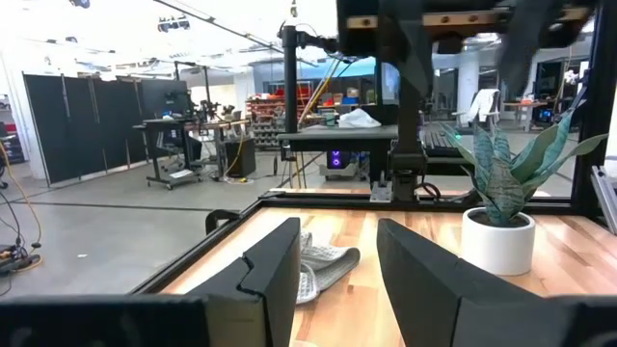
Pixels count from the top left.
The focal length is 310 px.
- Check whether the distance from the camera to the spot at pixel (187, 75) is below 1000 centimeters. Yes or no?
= Yes
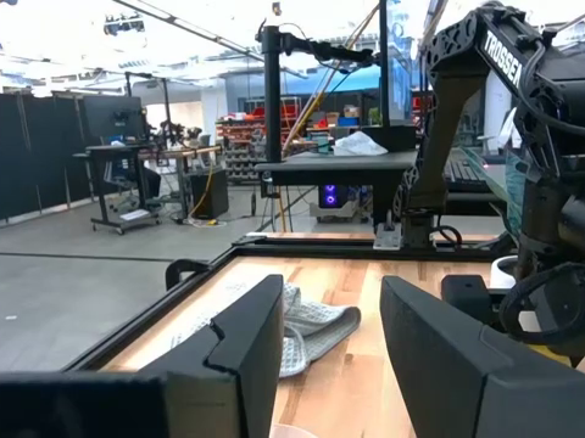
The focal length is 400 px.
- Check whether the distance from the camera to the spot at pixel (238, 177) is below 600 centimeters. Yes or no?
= Yes
